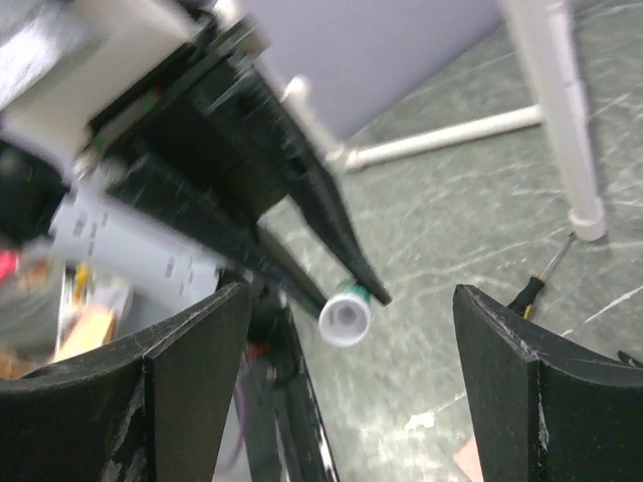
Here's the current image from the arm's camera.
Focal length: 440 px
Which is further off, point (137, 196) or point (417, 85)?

point (417, 85)

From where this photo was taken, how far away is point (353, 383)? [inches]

22.2

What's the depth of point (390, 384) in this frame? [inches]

21.0

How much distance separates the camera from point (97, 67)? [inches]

5.4

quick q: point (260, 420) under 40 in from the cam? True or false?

true

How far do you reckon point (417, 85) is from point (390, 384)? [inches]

21.3

